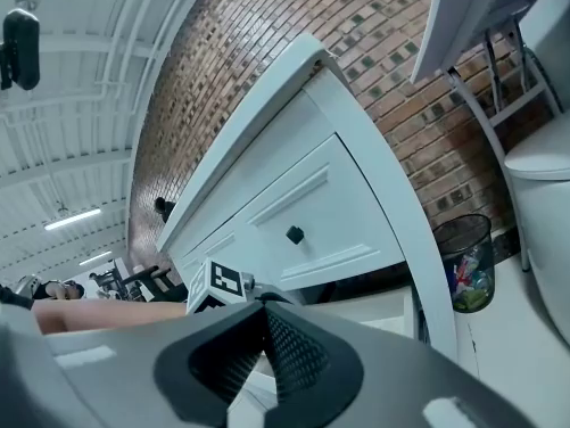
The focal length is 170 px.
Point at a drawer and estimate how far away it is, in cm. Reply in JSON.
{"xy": [324, 197], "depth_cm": 26.6}
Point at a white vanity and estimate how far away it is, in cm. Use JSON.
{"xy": [299, 195], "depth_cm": 29.1}
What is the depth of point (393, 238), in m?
0.21
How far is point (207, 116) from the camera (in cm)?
101.1
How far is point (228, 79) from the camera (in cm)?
83.1
